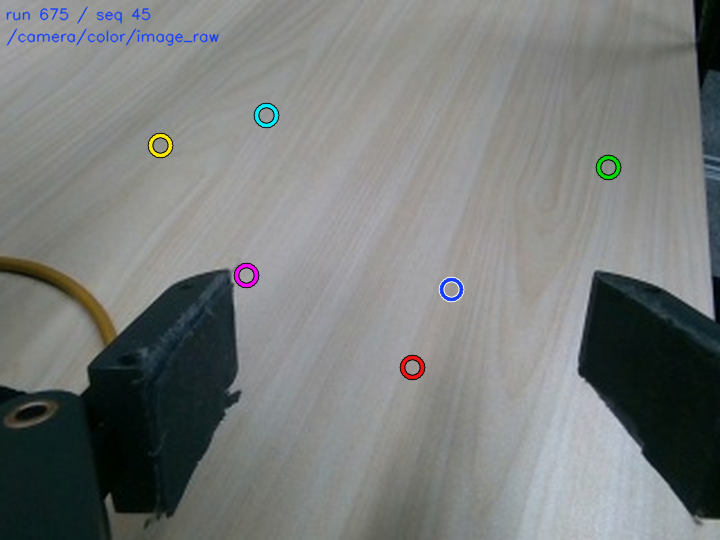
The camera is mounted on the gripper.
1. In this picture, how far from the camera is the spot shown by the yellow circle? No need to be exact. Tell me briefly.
Somewhere near 26 cm.
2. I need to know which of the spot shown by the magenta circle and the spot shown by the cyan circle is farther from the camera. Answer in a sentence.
The spot shown by the cyan circle is the farther one.
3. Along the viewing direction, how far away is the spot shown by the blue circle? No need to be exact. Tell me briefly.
Estimated at 20 cm.
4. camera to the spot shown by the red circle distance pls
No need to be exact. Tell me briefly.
Close to 18 cm.
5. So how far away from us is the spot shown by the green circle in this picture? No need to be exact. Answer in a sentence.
The camera is 24 cm from the spot shown by the green circle.
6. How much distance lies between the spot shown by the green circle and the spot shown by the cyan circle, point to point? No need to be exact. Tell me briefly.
Around 18 cm, point to point.
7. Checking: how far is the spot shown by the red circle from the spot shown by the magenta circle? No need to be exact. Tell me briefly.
roughly 8 cm
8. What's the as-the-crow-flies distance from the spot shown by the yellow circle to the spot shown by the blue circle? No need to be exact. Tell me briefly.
Roughly 17 cm.
